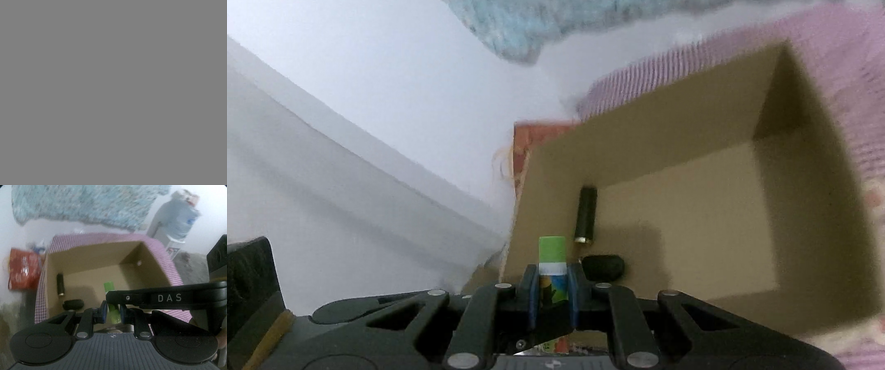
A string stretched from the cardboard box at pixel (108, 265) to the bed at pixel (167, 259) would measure 30.0 cm.
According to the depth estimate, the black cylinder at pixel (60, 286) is 29.0 cm from the camera.
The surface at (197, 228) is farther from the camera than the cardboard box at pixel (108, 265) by 63.3 cm.
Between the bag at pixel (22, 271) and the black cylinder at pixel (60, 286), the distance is 47.3 cm.
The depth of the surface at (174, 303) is 7.0 cm.
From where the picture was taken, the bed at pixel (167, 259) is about 46.7 cm away.
